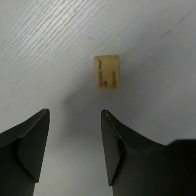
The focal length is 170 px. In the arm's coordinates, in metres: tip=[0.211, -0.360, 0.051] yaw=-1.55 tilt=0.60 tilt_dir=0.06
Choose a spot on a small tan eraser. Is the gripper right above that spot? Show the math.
Small tan eraser: at (106, 72)
Spot straight below the gripper: (76, 99)
Error right in the picture ≈ 0.030 m
Error up in the picture ≈ 0.032 m
Picture right, in the arm's axes = (cos(yaw), sin(yaw)) = (cos(-1.55), sin(-1.55)) = (0.021, -1.000)
Picture up, in the arm's axes = (-sin(yaw), cos(yaw)) = (1.000, 0.021)
Move = error right × picture right + error up × picture up = 0.030 × (0.021, -1.000) + 0.032 × (1.000, 0.021) = (0.033, -0.029) m
Target = tip + move = (0.211, -0.360) + (0.033, -0.029) = (0.244, -0.389) m
Distance to move = √(0.033² + (-0.029)²) = 0.044 m
Lined up (within 0.02 m)? 0.044 ≥ 0.02, so no
